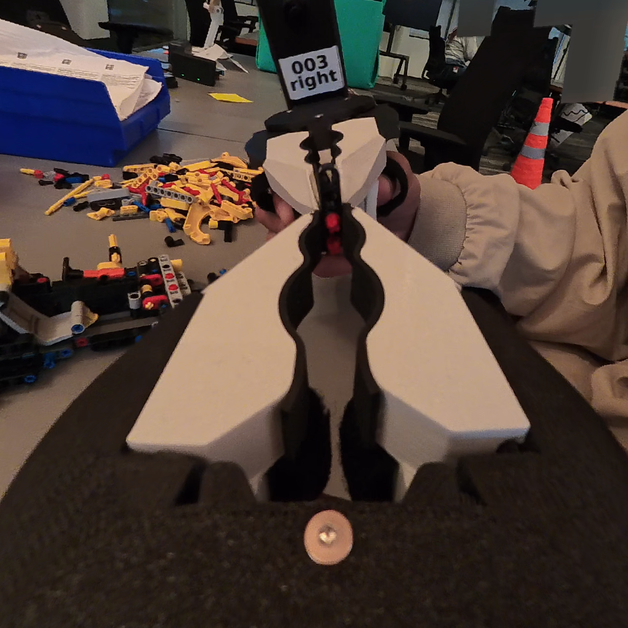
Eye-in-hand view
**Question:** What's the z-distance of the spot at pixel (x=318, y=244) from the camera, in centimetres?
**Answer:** Approx. 12.9 cm

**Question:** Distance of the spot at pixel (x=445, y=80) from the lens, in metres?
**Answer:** Approx. 4.094 m

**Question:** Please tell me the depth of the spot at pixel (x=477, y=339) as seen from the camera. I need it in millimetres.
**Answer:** Approx. 83 mm

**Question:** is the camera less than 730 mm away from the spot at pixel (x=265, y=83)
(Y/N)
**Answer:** N

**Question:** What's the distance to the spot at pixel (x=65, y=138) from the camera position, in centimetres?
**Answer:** Approx. 46.7 cm

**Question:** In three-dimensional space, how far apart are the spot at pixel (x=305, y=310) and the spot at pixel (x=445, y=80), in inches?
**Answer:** Approx. 195.6 in

